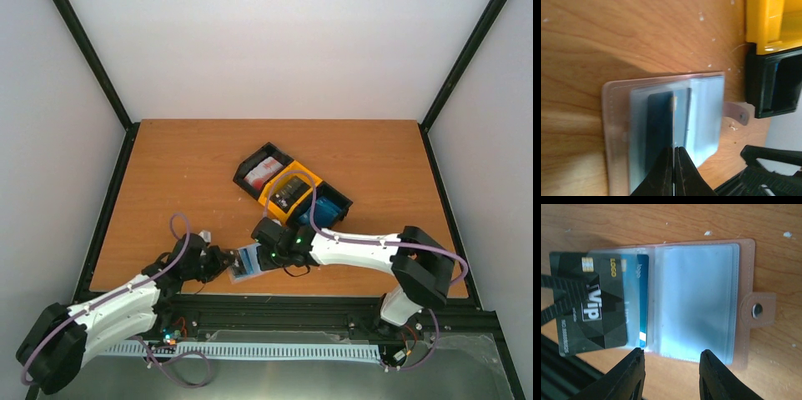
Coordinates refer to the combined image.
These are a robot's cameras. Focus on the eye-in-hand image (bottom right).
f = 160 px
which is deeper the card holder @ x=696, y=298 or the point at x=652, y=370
point at x=652, y=370
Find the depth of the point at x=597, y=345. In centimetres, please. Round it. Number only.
14
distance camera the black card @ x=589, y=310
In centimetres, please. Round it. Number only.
14
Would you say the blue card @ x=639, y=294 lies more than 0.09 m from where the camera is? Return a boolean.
True
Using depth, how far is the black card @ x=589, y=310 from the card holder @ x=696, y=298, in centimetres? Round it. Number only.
9
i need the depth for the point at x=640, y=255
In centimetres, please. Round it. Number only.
14
